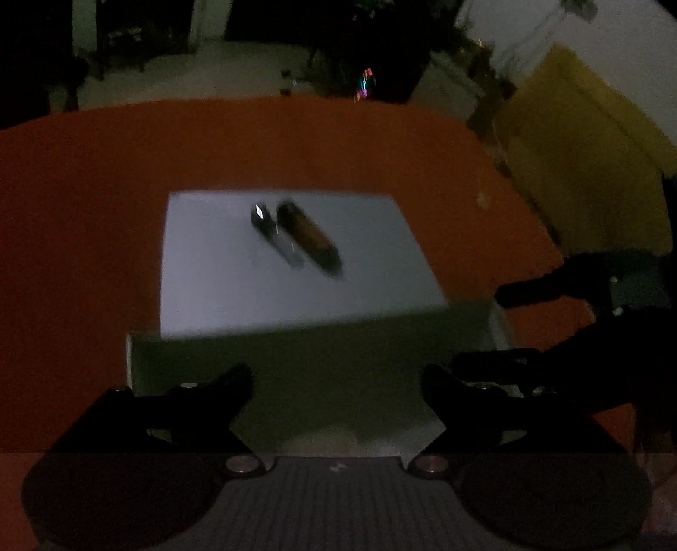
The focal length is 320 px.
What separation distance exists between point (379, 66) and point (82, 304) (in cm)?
150.8

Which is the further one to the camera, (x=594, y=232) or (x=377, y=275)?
(x=594, y=232)

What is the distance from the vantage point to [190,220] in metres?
0.404

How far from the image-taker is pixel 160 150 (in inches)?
20.65

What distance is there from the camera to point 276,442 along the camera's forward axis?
0.294 metres

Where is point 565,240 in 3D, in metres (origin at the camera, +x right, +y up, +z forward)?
(0.702, 0.123, 0.826)

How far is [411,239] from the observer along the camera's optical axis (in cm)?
51.1

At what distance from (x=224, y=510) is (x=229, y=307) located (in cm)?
32.8

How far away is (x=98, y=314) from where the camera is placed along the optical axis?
1.071 ft

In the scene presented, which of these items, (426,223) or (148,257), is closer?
(148,257)

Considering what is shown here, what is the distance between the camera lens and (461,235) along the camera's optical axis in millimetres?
636

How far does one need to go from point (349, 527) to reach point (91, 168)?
0.666 metres

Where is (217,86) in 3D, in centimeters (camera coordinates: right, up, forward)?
(-76.3, 122.4, 172.7)

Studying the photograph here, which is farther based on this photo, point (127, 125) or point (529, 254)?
point (529, 254)

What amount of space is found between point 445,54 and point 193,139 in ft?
3.816

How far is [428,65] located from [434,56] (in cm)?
5.5

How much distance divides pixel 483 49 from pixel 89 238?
1346 millimetres

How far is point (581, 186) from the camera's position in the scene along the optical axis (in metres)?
0.742

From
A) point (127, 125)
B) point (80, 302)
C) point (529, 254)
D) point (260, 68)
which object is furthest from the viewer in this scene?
point (260, 68)

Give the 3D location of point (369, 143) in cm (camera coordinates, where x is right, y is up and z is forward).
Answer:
(7.3, 31.6, 73.0)

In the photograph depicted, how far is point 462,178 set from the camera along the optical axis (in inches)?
30.75

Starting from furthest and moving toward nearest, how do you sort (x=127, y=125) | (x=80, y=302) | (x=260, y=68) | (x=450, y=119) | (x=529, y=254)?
(x=260, y=68) > (x=450, y=119) > (x=529, y=254) > (x=127, y=125) > (x=80, y=302)

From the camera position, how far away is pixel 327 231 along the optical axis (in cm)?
46.1
